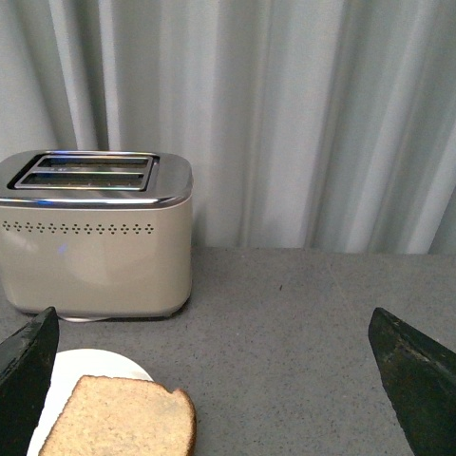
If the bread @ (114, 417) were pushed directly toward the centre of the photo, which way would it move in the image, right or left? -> Right
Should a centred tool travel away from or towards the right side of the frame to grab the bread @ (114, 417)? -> Away from
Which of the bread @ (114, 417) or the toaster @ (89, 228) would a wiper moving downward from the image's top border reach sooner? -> The toaster
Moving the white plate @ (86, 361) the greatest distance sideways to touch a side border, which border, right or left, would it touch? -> Right
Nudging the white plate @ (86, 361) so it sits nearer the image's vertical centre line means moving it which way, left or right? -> Right
